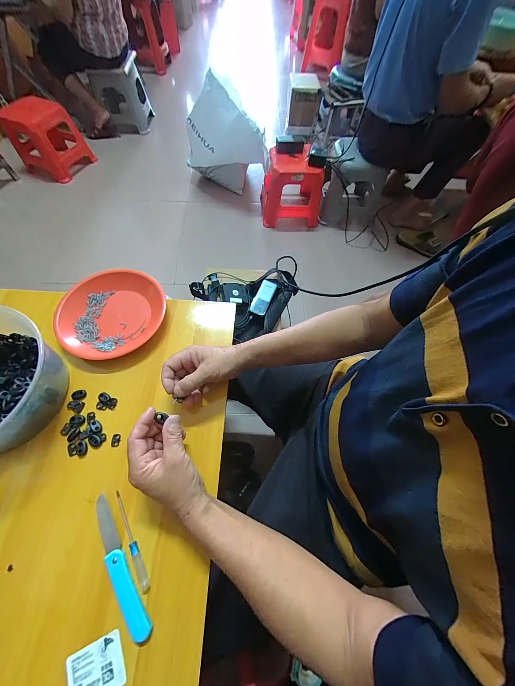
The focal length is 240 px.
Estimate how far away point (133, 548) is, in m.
0.326
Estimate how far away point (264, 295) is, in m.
0.782
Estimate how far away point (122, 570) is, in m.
0.310
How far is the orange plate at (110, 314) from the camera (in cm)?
46.6
